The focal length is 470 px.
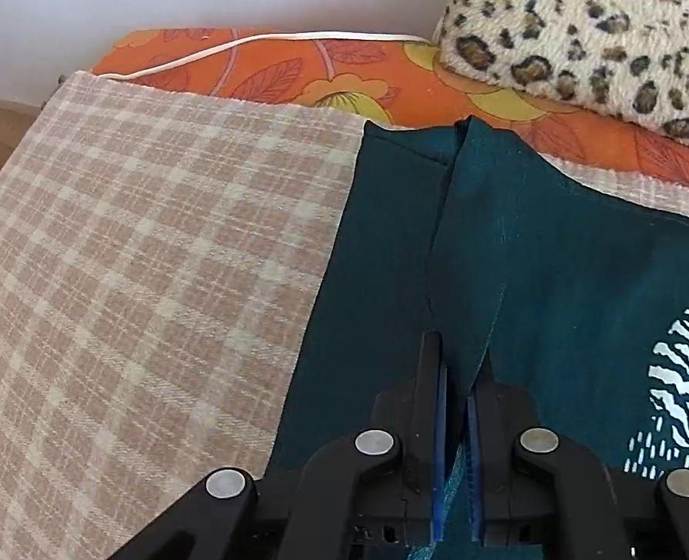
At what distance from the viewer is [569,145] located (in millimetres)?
247

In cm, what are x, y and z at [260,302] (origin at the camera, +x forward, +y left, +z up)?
(23.8, 4.3, -1.2)

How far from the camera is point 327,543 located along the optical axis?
0.180ft

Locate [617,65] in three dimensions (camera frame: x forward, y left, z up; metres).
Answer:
(0.221, -0.154, 0.124)

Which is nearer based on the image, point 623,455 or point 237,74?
point 623,455

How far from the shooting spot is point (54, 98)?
0.373m

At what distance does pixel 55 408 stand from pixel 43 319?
0.061 metres

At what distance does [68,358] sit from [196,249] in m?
0.106

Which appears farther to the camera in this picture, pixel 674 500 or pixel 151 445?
pixel 151 445

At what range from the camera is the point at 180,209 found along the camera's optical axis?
27.7 cm

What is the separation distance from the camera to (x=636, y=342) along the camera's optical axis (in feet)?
0.581

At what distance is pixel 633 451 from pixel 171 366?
0.217 metres

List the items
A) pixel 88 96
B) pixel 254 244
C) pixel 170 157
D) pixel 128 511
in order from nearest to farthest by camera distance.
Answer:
pixel 128 511
pixel 254 244
pixel 170 157
pixel 88 96

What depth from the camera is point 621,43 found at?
214 mm

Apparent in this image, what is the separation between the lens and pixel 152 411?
223 millimetres

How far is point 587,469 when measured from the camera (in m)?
0.060

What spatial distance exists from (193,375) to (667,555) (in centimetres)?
21.7

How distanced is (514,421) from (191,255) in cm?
21.8

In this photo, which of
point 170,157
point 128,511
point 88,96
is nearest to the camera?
point 128,511

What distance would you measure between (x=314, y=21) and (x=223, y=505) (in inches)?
16.55

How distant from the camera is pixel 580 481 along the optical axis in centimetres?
5.8

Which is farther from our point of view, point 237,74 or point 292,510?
point 237,74

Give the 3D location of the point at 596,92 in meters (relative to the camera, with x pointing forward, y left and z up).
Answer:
(0.236, -0.146, 0.111)
